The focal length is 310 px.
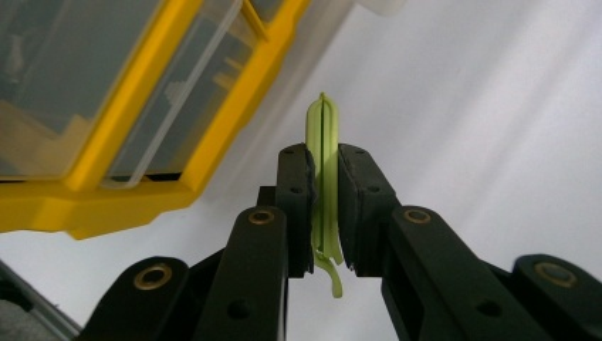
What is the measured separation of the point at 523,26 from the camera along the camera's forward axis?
0.709 ft

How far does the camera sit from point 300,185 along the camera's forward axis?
3.36 inches

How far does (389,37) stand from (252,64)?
104 mm

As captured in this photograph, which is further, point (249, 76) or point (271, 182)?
point (271, 182)

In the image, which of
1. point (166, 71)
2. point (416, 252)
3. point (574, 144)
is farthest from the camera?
point (574, 144)

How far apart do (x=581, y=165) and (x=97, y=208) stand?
0.294 m

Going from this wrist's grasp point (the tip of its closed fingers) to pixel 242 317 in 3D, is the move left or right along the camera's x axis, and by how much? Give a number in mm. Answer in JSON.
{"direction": "left", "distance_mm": 20}

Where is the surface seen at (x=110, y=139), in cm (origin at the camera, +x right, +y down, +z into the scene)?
(-8.4, -1.3, 13.4)

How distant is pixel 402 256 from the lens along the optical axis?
0.222ft

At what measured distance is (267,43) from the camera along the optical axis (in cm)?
21.7

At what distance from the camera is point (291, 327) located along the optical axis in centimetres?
23.5

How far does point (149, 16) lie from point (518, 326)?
0.148 metres

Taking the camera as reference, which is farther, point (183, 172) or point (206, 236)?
point (206, 236)

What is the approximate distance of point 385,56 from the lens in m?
0.229

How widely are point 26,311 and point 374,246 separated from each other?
1.376 metres

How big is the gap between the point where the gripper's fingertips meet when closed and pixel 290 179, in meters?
0.029

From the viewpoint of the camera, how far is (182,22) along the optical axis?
13.3 cm

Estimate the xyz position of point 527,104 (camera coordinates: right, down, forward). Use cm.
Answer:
(15.9, -4.7, 21.5)

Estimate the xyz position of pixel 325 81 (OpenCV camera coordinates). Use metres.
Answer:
(0.019, -0.068, 0.236)

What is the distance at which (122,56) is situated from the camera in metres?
0.123

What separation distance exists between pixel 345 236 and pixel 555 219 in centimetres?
20.2

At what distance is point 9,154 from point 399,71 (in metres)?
0.223

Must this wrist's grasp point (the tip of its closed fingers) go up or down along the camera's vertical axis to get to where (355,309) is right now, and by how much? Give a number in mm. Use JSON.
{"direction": "down", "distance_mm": 95}

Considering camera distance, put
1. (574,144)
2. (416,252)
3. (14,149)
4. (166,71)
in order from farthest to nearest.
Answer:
(574,144) → (166,71) → (14,149) → (416,252)

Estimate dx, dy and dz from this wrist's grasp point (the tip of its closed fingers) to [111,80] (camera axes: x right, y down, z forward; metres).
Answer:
(-0.086, -0.044, 0.011)

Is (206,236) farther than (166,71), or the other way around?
(206,236)

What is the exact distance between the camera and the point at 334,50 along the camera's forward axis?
23.5 centimetres
